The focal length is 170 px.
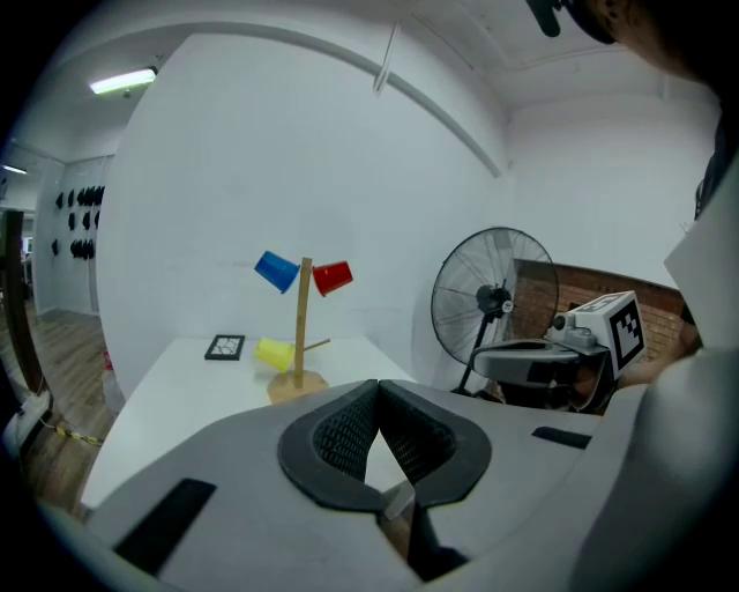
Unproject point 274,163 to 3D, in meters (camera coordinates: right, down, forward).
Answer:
(-0.363, -0.482, 0.493)

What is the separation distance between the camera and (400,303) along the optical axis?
92.5 centimetres

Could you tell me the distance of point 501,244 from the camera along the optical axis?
0.782 meters

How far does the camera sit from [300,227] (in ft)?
1.975

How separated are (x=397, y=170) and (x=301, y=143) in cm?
45.5

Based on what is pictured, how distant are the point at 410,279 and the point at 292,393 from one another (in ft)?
2.470

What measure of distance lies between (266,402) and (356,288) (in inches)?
21.74

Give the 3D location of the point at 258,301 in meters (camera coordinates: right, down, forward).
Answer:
(-0.432, 0.019, 0.581)

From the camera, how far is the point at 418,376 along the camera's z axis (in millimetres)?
1165

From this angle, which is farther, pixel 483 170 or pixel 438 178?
pixel 483 170

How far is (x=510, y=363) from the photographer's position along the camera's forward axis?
129 millimetres

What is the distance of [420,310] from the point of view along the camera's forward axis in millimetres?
1019

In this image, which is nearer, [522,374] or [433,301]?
[522,374]

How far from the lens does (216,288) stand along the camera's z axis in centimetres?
49.4

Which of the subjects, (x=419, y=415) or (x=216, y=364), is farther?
(x=216, y=364)

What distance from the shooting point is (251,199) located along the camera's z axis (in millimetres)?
490

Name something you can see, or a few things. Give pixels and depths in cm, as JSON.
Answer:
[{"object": "blue cup", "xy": [275, 272], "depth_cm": 31.4}]

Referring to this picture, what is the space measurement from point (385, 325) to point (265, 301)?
1.893ft
